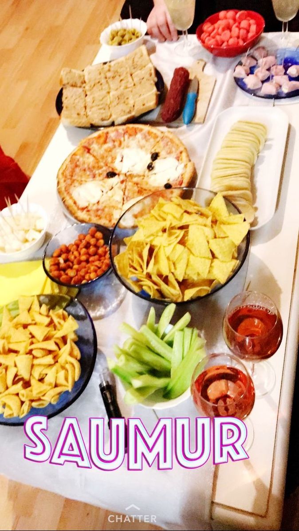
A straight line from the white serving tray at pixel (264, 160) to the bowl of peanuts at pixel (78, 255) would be 0.434m long.
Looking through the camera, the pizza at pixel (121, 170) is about 1.236m away.
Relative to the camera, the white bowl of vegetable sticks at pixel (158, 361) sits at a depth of 0.865m.
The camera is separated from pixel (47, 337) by 0.920m.
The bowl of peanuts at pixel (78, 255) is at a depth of 1.047m.
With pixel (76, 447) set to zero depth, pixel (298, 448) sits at 0.146m.
